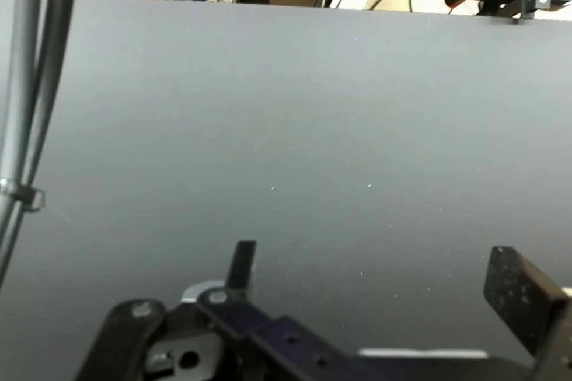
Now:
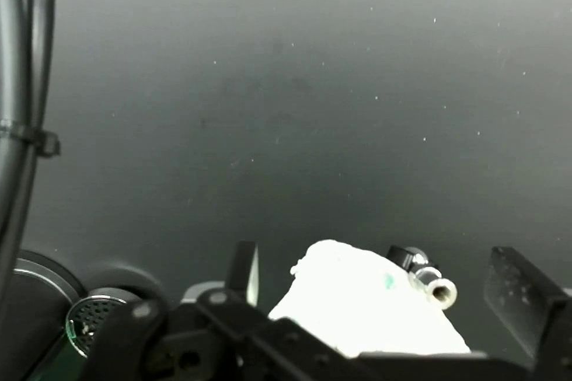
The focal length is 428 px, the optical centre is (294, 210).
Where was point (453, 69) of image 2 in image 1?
[407, 252]
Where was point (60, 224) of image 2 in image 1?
out of view
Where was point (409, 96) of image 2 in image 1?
[383, 271]
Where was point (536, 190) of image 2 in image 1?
[473, 322]
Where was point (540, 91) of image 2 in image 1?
[462, 260]
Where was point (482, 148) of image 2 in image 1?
[434, 299]
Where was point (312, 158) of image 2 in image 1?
[324, 317]
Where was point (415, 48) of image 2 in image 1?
[382, 242]
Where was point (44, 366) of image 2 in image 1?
out of view
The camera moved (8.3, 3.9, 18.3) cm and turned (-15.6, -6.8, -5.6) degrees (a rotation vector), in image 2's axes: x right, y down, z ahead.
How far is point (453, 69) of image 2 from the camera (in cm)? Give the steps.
In image 1: (407, 252)
Lens distortion: small
Corrected for the turn = (407, 252) rotated by (15.6, 6.8, 5.6) degrees = (466, 148)
Disparity in y = 148 − 69 = 79 px
Pixels from centre = 148 − 210 = -62 px
Depth = (focal length × move down − pixels from centre × move ahead) / disparity = (428 × 3.9 − (-62) × 18.3) / 79 = (1669.2 − (-1134.6)) / 79 = 2803.8 / 79 = 35.5 cm
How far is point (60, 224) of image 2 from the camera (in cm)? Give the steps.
In image 1: out of view, so can't triangulate
Depth by eye ≈ 41.9 cm
